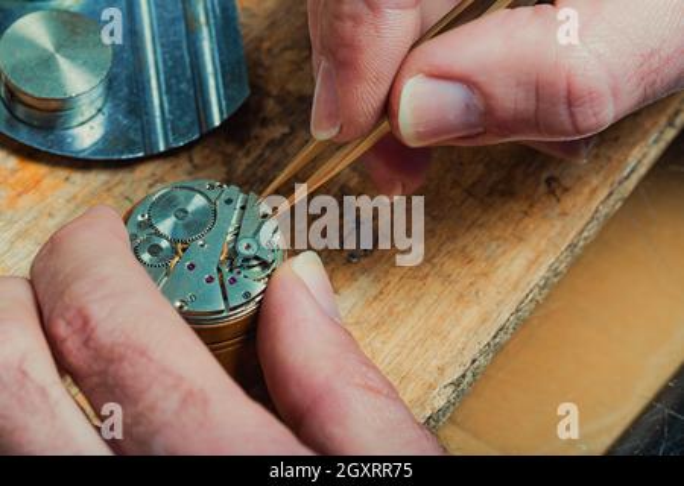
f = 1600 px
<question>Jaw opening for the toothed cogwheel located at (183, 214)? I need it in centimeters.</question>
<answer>1.1</answer>
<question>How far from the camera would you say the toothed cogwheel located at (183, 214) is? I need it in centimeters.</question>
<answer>26.8</answer>
